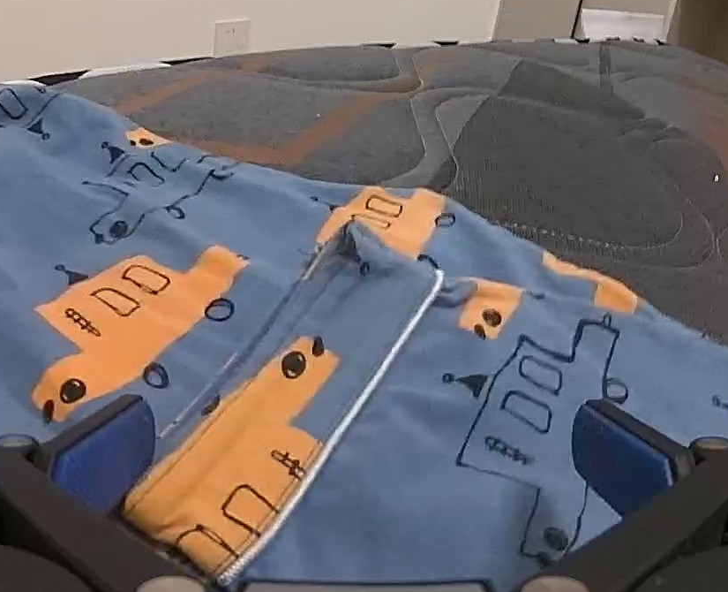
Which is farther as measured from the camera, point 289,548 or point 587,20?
point 587,20

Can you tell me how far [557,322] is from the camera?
0.705 ft

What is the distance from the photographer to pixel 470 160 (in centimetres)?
38.4

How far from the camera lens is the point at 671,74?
0.808 meters

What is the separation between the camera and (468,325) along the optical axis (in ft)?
0.675

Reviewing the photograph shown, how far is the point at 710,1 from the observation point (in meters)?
1.622

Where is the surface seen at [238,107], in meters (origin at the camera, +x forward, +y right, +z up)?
(0.381, -0.076, 0.114)

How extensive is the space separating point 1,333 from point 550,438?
0.553 feet

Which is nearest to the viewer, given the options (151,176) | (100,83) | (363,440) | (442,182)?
(363,440)

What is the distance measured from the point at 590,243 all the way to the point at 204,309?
206 millimetres

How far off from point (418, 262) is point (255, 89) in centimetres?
25.5

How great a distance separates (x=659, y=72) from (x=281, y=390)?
0.819 metres

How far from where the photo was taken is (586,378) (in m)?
0.198

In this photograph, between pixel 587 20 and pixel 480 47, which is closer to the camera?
pixel 480 47

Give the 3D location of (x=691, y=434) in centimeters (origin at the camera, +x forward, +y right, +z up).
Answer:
(18.7, 10.4, -4.5)

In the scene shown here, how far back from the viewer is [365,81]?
488mm

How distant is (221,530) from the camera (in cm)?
13.6
